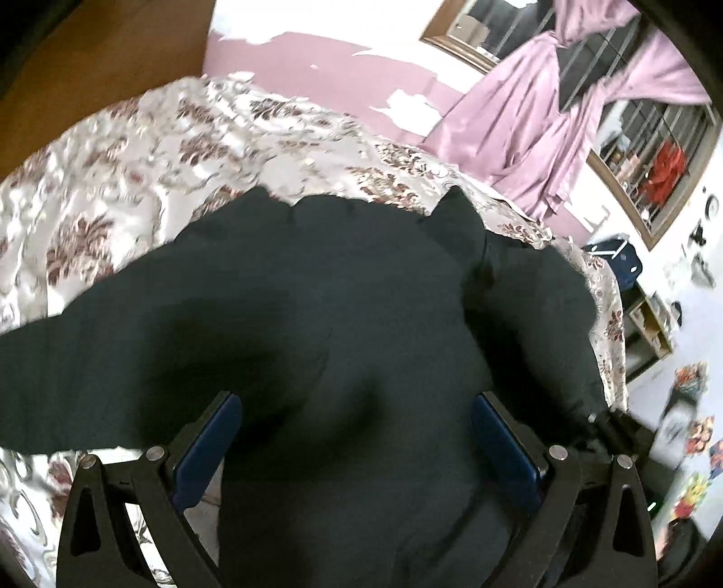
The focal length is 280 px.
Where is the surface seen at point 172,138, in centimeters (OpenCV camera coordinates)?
(-44.1, -42.3, 45.6)

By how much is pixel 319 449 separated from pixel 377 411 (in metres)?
0.05

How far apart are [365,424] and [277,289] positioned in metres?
0.11

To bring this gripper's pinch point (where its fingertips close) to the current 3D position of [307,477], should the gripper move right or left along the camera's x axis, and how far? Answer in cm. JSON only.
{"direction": "left", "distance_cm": 2.8}

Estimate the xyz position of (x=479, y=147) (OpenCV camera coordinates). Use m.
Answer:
(0.478, -0.655, 0.872)

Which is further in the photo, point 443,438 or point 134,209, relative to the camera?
point 134,209

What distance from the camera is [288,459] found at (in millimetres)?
138

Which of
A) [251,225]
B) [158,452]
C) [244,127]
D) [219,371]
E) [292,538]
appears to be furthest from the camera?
[244,127]

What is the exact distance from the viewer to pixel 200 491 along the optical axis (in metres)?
0.07

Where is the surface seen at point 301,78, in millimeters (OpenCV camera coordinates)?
(-220, -932, 783)

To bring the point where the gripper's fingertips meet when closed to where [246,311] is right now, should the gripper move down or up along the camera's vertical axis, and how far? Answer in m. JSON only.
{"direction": "up", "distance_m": 0.037}

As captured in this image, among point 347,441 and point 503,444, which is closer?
point 503,444

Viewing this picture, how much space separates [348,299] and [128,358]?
16.4cm

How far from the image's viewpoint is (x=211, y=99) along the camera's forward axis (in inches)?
24.14

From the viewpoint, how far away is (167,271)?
17.6 cm

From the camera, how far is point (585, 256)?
0.94 m

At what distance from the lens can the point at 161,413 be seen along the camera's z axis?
12.6cm

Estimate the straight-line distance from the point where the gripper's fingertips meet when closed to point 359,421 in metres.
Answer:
0.05

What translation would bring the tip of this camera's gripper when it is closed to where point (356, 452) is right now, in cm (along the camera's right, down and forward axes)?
(0.0, 4.7, 2.3)

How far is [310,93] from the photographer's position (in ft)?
2.74

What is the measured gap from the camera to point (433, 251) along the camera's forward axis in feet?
0.96

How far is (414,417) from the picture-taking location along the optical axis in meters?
0.18

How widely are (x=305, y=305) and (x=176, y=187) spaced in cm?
39.8

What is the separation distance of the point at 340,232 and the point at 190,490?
22.9cm

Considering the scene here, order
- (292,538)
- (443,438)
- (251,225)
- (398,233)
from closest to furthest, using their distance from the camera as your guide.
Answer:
(292,538)
(443,438)
(251,225)
(398,233)

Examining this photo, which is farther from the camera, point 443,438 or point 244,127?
point 244,127

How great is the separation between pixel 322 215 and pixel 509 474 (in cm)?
24.6
